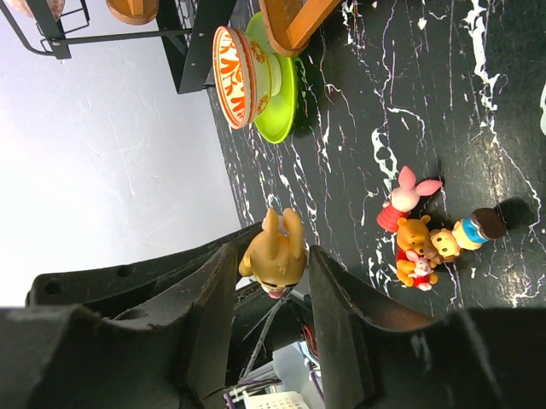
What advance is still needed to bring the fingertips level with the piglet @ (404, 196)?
3.1 inches
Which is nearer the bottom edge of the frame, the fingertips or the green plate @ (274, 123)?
the fingertips
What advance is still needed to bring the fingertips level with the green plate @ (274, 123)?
11.1 inches
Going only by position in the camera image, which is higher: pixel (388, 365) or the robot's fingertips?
the robot's fingertips
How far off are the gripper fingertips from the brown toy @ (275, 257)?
0.7 inches
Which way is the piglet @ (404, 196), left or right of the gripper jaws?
right
